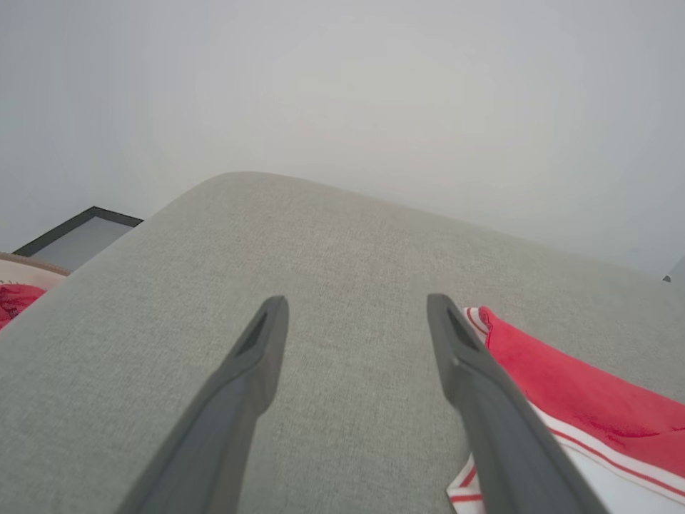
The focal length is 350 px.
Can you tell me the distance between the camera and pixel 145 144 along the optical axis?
0.831 metres

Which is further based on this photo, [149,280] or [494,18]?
[494,18]

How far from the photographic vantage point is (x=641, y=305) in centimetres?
35.7

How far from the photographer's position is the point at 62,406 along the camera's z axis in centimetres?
22.7

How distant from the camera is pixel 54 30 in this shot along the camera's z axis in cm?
68.1

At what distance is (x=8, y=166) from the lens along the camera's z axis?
0.710 m

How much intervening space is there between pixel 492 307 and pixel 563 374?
9.6 centimetres

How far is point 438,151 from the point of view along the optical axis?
67.7 cm

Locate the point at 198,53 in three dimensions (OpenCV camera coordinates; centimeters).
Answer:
(-27.7, -39.2, 67.3)

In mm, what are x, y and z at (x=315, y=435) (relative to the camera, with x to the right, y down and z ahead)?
(-17, 115, 229)

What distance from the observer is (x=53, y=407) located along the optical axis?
0.741 ft

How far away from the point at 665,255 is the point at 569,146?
341mm

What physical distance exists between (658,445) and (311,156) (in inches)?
27.06

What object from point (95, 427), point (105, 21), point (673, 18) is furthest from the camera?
point (105, 21)

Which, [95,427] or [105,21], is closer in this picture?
[95,427]

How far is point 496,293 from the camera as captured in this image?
0.348m

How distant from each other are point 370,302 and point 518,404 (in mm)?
252
